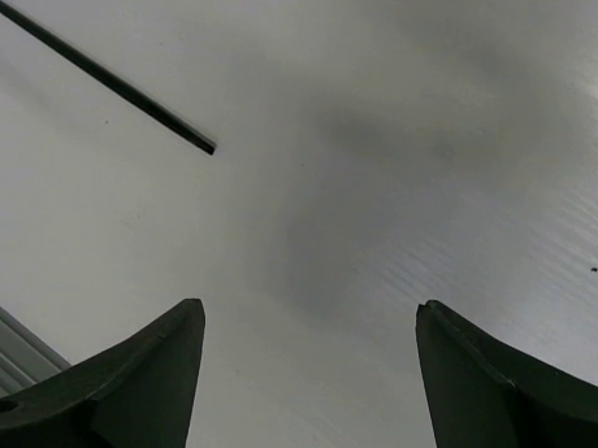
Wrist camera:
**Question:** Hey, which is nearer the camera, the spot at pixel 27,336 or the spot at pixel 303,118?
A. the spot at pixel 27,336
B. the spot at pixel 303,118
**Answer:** B

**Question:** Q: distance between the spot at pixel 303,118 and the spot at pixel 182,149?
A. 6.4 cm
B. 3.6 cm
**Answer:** A

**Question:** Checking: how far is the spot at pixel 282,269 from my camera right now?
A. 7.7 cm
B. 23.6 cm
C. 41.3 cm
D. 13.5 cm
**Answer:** B

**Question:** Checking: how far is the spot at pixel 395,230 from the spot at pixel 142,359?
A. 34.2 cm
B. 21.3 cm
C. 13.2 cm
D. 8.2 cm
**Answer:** C

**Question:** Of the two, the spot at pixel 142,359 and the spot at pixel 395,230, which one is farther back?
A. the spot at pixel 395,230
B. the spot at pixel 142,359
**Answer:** A

